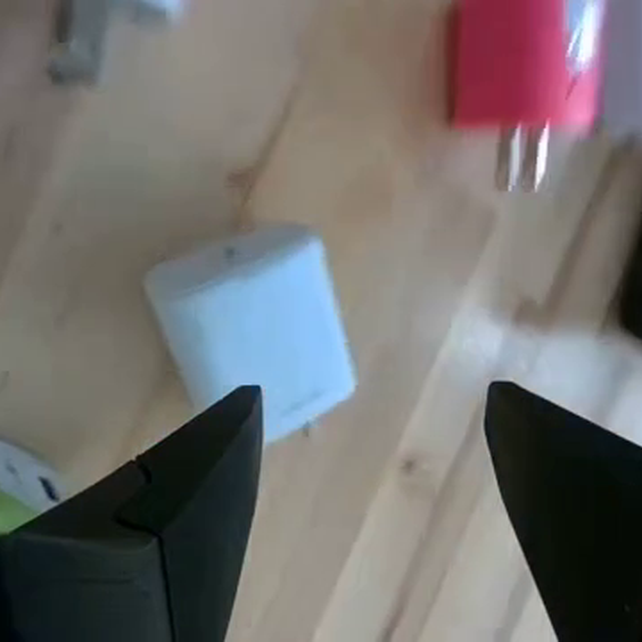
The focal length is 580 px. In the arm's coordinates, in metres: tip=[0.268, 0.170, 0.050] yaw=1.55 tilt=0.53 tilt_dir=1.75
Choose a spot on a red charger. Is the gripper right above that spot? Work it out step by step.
Red charger: at (528, 56)
Where the gripper would land: (304, 363)
Gap right in the picture ≈ 0.066 m
Gap up in the picture ≈ 0.074 m
Picture right, in the arm's axes = (cos(yaw), sin(yaw)) = (cos(1.55), sin(1.55)) = (0.021, 1.000)
Picture up, in the arm's axes = (-sin(yaw), cos(yaw)) = (-1.000, 0.021)
Move = gap right * picture right + gap up * picture up = 0.066 * (0.021, 1.000) + 0.074 * (-1.000, 0.021) = (-0.073, 0.068) m
Goal = tip + move = (0.268, 0.170) + (-0.073, 0.068) = (0.195, 0.238) m
Distance to move = sqrt((-0.073)^2 + 0.068^2) = 0.100 m
Lined up (within 0.02 m)? 0.100 >= 0.02, so no
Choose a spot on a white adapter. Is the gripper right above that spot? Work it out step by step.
White adapter: at (243, 300)
Where the gripper would land: (304, 363)
Gap right in the picture ≈ -0.015 m
Gap up in the picture ≈ 0.018 m
Picture right, in the arm's axes = (cos(yaw), sin(yaw)) = (cos(1.55), sin(1.55)) = (0.021, 1.000)
Picture up, in the arm's axes = (-sin(yaw), cos(yaw)) = (-1.000, 0.021)
Move = gap right * picture right + gap up * picture up = -0.015 * (0.021, 1.000) + 0.018 * (-1.000, 0.021) = (-0.018, -0.015) m
Goal = tip + move = (0.268, 0.170) + (-0.018, -0.015) = (0.250, 0.155) m
Distance to move = sqrt((-0.018)^2 + (-0.015)^2) = 0.023 m
Lined up (within 0.02 m)? 0.023 >= 0.02, so no
